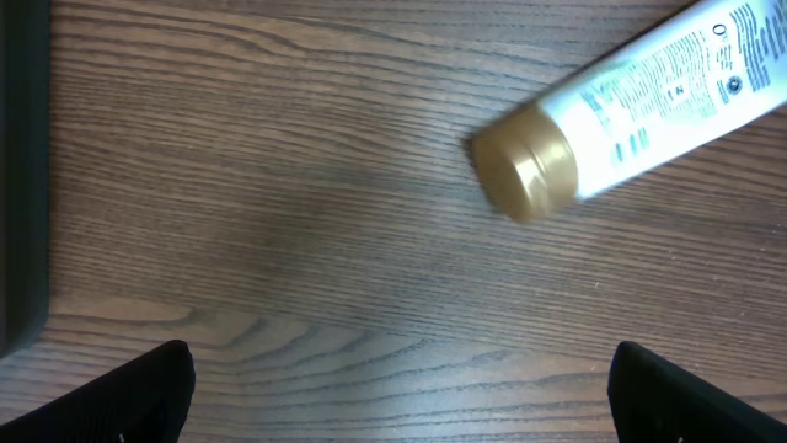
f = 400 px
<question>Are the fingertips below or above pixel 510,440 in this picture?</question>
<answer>Above</answer>
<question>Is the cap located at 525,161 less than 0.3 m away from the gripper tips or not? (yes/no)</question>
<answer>Yes</answer>
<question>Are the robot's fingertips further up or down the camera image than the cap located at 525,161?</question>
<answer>Down</answer>
